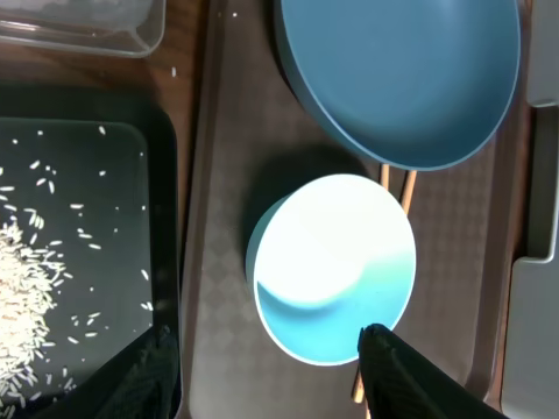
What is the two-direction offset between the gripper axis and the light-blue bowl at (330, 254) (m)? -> 0.049 right; 0.082 down
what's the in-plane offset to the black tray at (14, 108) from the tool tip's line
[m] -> 0.133 left; 0.033 up
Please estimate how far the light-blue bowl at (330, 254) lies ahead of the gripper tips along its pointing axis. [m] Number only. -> 0.169
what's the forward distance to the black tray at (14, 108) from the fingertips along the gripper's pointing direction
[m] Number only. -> 0.132
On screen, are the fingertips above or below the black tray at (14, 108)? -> below
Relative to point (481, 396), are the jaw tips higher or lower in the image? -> higher
